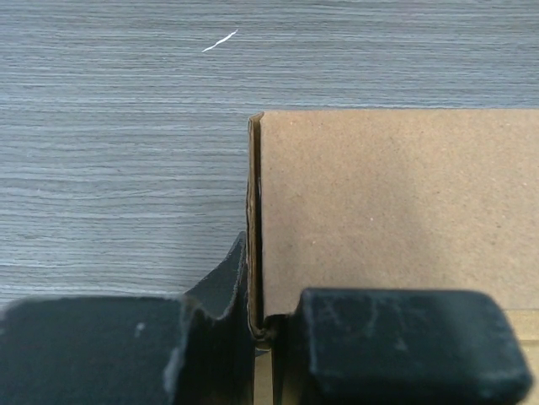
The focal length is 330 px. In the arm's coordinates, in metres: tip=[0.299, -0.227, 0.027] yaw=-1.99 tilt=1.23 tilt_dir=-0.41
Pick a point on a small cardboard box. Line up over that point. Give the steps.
Small cardboard box: pixel (367, 198)
Going straight down, the gripper lands at: (262, 244)
Gap right in the image: about 0.022 m
Gap up in the image: about -0.011 m (measured parallel to the ground, though from here the point appears above the landing spot)
Image right, in the arm's axes = (cos(yaw), sin(yaw)) = (cos(-1.99), sin(-1.99)) = (-0.407, -0.913)
Image up, in the arm's axes = (-sin(yaw), cos(yaw)) = (0.913, -0.407)
Move = gap right * image right + gap up * image up = 0.022 * (-0.407, -0.913) + (-0.011) * (0.913, -0.407) = (-0.019, -0.016) m
New position = tip + move = (0.299, -0.227) + (-0.019, -0.016) = (0.280, -0.243) m
Length of the move = sqrt((-0.019)^2 + (-0.016)^2) = 0.025 m
Already lined up (within 0.02 m)? 0.025 >= 0.02, so no
